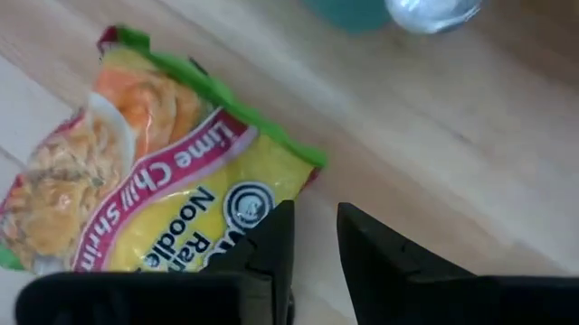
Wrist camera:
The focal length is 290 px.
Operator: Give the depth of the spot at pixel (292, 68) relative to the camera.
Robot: In this image, the depth of the spot at pixel (292, 68) is roughly 15 centimetres.
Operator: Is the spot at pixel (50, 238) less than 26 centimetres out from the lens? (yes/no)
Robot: yes
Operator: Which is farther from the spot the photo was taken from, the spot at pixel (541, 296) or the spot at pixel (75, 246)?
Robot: From the camera's viewpoint, the farther of the spot at pixel (541, 296) and the spot at pixel (75, 246) is the spot at pixel (75, 246).
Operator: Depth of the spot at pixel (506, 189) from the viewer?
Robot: The camera is separated from the spot at pixel (506, 189) by 14 centimetres.
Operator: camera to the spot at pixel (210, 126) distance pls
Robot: Measured from the camera, the spot at pixel (210, 126) is 13 centimetres away.
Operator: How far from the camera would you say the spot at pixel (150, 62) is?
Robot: From the viewpoint of this photo, the spot at pixel (150, 62) is 13 centimetres away.
